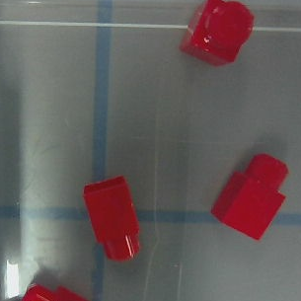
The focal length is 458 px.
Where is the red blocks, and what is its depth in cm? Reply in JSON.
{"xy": [111, 213], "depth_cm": 31.4}
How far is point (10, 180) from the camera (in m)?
0.34
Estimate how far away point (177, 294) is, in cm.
36.2
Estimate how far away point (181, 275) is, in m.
0.36
